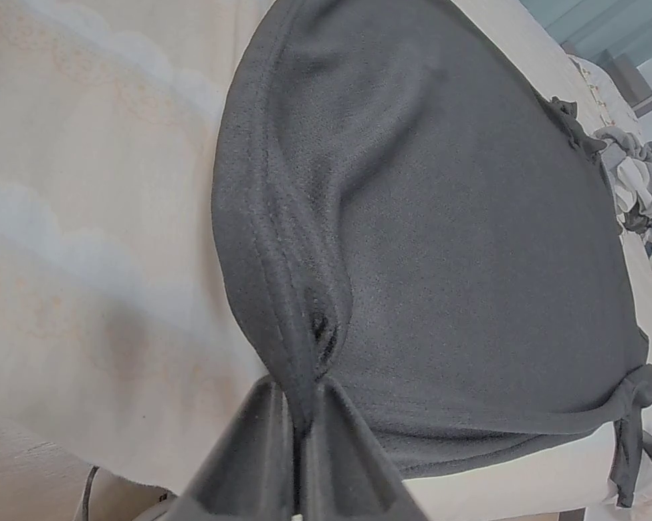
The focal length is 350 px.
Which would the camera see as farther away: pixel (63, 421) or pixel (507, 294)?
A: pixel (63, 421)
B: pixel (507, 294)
B
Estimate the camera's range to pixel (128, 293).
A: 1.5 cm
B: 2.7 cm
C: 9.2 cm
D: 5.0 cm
C
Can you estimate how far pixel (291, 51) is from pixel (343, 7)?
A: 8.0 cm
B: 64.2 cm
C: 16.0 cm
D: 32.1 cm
A
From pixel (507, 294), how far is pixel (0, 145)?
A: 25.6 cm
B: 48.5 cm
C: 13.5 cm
A
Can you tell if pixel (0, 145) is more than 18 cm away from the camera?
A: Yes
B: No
B
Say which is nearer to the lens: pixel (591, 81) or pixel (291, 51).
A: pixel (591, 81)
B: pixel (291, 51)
B
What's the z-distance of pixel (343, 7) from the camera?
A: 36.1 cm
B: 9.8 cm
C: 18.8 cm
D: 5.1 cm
C
